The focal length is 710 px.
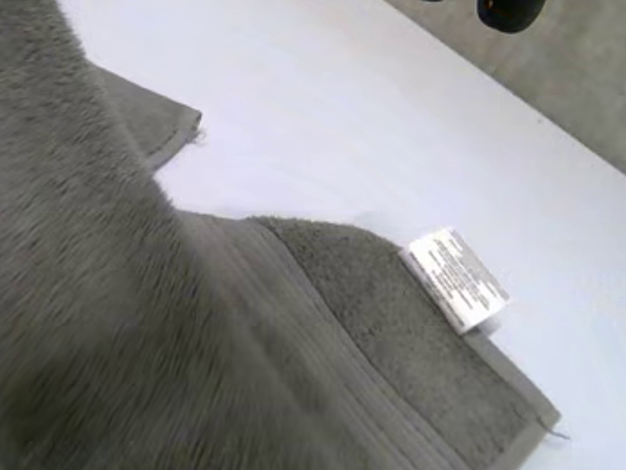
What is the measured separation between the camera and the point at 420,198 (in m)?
0.498

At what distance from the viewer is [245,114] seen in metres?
0.481

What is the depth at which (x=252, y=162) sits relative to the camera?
1.475ft

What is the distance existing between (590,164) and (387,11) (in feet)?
0.807

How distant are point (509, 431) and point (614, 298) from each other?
0.623 feet

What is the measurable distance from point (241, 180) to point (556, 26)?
384 millimetres

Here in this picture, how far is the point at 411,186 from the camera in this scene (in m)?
0.504

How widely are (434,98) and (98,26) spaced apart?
289 millimetres

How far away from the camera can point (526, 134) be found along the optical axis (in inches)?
25.05

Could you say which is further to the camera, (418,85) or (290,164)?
(418,85)

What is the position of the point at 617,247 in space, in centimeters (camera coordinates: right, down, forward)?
(22.2, 0.8, 55.5)

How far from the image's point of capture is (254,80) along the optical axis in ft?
1.690

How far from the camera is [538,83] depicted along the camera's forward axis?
0.686 meters

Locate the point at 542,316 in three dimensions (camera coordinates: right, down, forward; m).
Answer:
(0.140, 0.049, 0.465)

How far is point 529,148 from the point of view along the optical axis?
61.9 cm

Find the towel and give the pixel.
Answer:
[98, 380]
